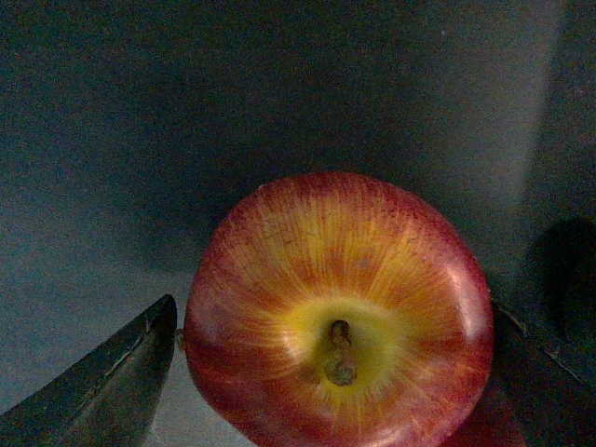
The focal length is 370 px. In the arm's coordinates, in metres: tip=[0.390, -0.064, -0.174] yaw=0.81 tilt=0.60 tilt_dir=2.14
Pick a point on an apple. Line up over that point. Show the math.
Apple: pixel (340, 317)
Going straight down, the gripper lands at: (327, 311)
Offset right in the picture ≈ -0.003 m
Offset up in the picture ≈ 0.001 m
Picture right, in the arm's axes = (cos(yaw), sin(yaw)) = (cos(0.81), sin(0.81)) = (0.689, 0.724)
Picture up, in the arm's axes = (-sin(yaw), cos(yaw)) = (-0.724, 0.689)
Move = offset right · picture right + offset up · picture up = -0.003 · (0.689, 0.724) + 0.001 · (-0.724, 0.689) = (-0.003, -0.001) m
Goal = tip + move = (0.390, -0.064) + (-0.003, -0.001) = (0.387, -0.065) m
Distance to move = √((-0.003)² + (-0.001)²) = 0.003 m
Lined up before moving (within 0.02 m)? 0.003 < 0.02, so yes
